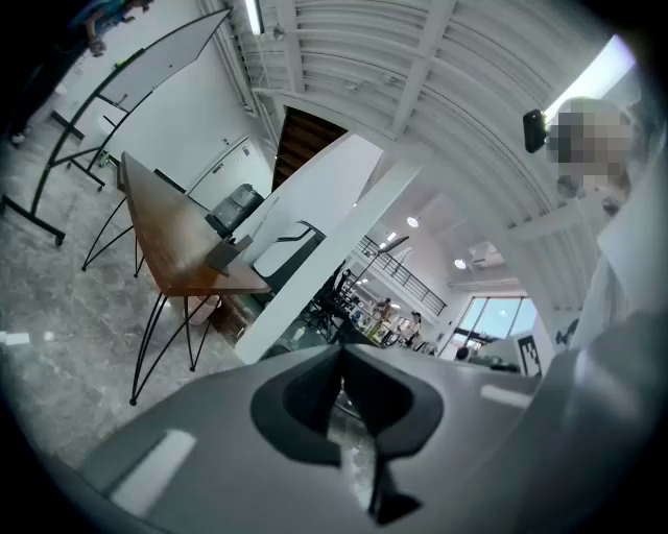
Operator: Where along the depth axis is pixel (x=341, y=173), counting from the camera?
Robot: 7.3 ft.
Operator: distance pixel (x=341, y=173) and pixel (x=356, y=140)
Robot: 1.8 ft.
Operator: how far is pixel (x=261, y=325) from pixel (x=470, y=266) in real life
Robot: 25.7 ft.
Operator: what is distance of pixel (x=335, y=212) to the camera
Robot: 10.2 ft.
